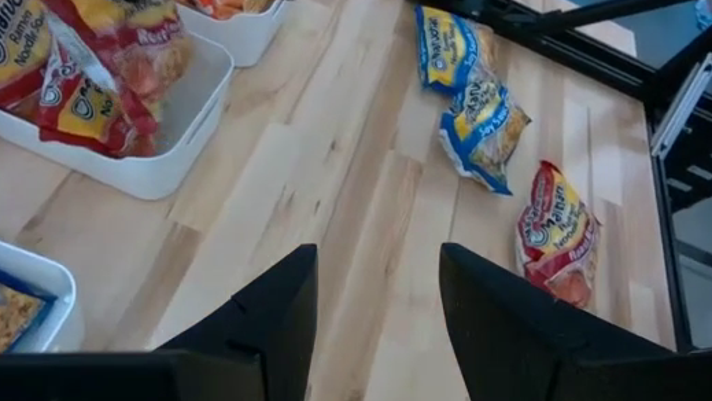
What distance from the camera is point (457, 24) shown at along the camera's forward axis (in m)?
0.581

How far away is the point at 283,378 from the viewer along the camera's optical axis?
7.0cm

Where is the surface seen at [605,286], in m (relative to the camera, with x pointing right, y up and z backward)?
(0.276, -0.095, -0.502)

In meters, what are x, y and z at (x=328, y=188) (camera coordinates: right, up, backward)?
(-0.028, 0.012, -0.450)

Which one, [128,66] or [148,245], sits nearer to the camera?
[128,66]

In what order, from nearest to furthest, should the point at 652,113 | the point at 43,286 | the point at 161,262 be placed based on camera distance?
the point at 43,286 < the point at 161,262 < the point at 652,113

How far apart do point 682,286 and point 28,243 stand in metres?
0.673

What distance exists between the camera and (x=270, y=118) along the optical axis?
0.470 m

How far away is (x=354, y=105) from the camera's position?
0.516m

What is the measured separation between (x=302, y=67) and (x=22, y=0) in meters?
0.276

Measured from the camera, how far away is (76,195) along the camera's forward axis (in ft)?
1.197

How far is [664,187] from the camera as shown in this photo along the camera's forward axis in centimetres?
61.7

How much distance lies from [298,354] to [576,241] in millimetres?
437

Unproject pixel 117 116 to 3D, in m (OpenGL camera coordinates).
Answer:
(-0.187, 0.066, -0.337)

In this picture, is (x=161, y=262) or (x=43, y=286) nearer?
(x=43, y=286)

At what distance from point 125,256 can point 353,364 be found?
0.208 m

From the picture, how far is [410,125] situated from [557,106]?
253 millimetres

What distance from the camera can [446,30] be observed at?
0.571m

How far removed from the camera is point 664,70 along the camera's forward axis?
66.9 cm

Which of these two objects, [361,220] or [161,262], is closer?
[161,262]

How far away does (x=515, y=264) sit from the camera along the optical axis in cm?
47.9

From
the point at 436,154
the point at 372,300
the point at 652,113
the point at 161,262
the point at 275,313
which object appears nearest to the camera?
the point at 275,313

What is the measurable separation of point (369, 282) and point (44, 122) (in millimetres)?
287
